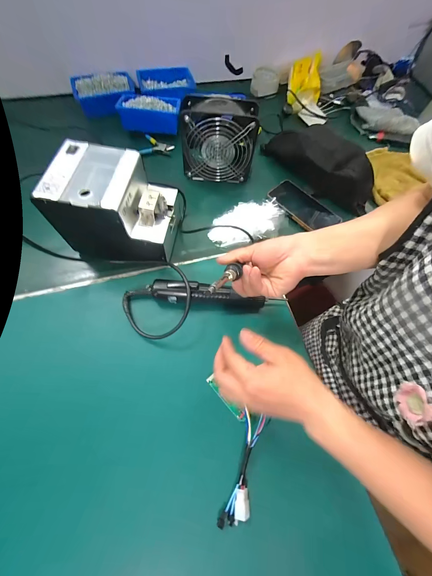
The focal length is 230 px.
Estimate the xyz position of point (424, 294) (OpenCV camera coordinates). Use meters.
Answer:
(0.181, 0.006, 0.201)

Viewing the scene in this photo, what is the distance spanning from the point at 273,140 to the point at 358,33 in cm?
95.4

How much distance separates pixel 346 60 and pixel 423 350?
96.4 centimetres

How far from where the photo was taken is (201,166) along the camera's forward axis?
1.709 feet

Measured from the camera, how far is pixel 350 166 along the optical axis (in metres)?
0.488

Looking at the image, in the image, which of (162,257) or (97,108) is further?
(97,108)

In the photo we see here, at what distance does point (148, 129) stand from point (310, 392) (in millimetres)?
671

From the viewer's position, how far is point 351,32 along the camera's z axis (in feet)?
3.250

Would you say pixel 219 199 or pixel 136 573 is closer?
pixel 136 573

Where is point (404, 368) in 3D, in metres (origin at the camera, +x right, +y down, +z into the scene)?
(0.193, 0.083, 0.238)

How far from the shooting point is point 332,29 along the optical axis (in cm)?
95.8

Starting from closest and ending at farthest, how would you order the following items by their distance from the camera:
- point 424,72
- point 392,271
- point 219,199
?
point 392,271 → point 219,199 → point 424,72

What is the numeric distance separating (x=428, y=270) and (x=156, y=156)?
1.970 ft

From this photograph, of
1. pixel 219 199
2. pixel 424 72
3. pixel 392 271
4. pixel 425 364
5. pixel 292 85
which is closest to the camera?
pixel 425 364

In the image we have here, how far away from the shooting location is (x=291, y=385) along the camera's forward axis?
0.227m

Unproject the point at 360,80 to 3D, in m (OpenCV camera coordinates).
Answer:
(0.470, -0.675, 0.751)

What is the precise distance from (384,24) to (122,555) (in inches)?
71.37

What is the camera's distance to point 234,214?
0.497 m

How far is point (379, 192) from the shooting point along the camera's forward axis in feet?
1.857

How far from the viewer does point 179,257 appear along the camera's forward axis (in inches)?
18.30

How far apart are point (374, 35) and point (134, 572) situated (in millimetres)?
1811

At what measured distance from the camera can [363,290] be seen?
13.08 inches
